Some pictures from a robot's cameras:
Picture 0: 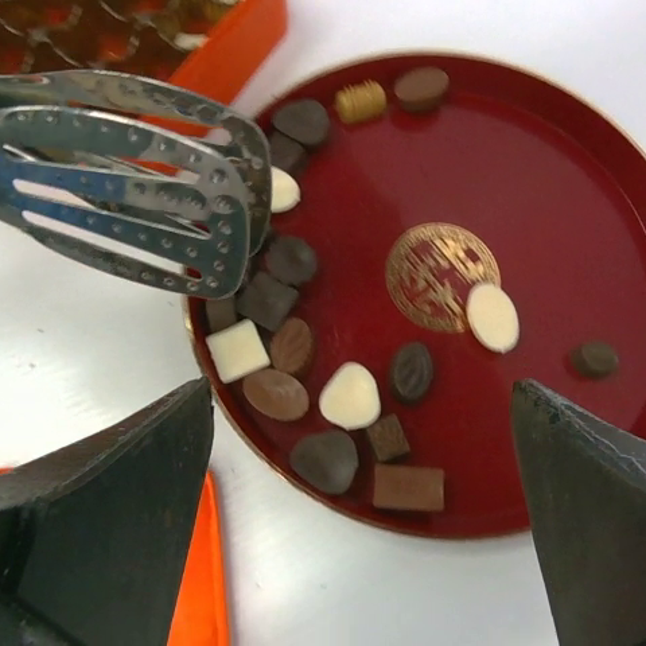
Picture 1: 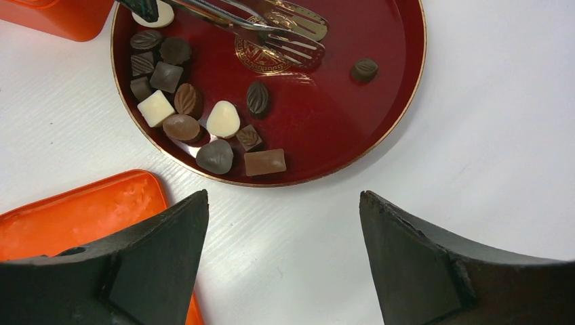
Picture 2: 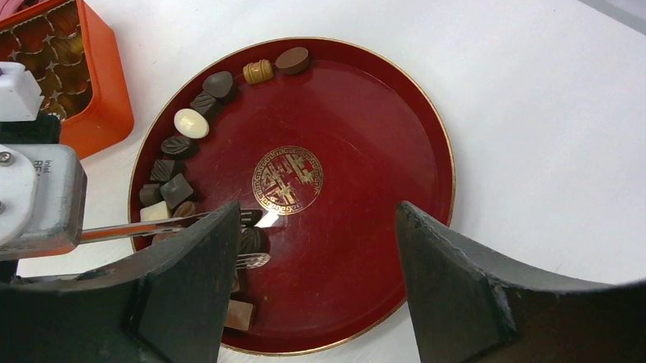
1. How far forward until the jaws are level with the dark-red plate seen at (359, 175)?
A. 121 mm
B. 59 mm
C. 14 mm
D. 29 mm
A
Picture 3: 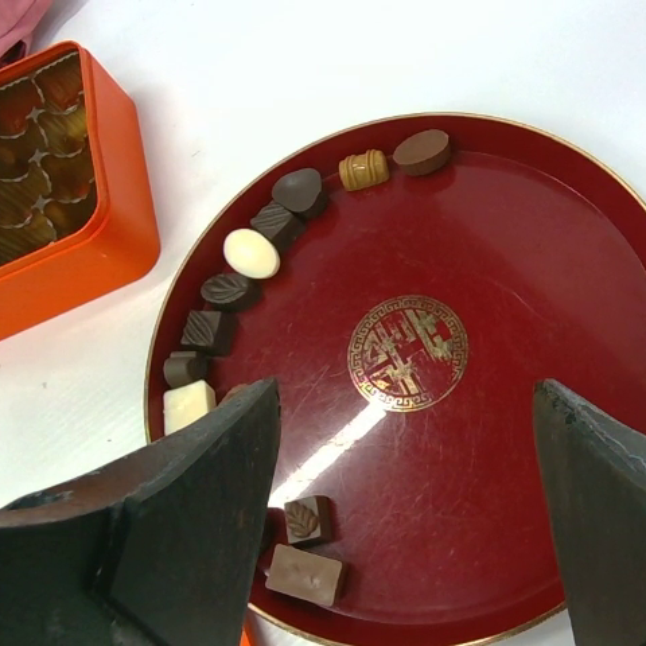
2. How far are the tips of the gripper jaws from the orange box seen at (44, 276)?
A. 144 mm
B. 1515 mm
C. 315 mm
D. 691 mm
C
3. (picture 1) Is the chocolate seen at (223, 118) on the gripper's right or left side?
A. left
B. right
A
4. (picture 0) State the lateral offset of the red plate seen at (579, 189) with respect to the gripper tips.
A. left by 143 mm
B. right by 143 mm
B
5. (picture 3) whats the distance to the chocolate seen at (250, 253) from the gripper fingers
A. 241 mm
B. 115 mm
A
